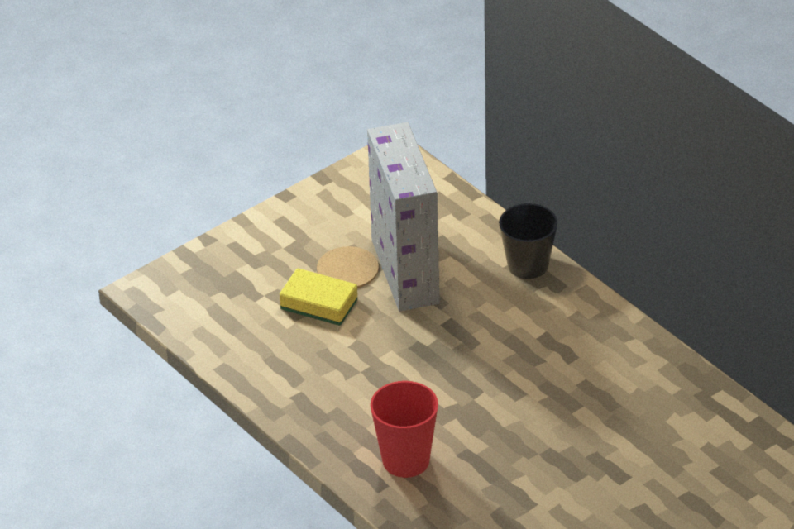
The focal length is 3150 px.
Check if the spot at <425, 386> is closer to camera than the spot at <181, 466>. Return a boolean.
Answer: True
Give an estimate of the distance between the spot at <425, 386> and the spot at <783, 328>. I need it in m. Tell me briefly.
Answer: It's about 0.60 metres.
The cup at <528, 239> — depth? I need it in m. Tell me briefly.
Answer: Close to 4.38 metres.
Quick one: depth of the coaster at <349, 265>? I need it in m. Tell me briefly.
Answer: Somewhere near 4.38 metres.
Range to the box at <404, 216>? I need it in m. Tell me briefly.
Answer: Estimated at 4.20 metres.
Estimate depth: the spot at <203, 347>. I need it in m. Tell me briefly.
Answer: Somewhere near 4.27 metres.
